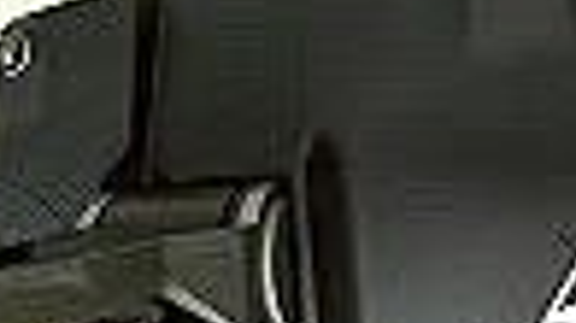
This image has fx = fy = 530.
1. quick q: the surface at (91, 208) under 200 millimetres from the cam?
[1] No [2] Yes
1
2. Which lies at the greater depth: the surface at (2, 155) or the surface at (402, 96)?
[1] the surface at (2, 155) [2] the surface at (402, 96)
1
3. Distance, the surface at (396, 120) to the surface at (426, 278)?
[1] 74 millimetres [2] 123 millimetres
2
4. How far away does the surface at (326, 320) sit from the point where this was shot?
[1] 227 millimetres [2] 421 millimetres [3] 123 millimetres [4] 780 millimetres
2
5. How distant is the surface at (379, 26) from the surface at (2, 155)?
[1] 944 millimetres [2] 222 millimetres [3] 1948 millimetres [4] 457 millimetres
4
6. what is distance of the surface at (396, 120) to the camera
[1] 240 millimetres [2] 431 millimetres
2
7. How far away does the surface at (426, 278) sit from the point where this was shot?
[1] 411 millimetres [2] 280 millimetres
1
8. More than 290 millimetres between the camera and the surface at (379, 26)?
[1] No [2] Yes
2
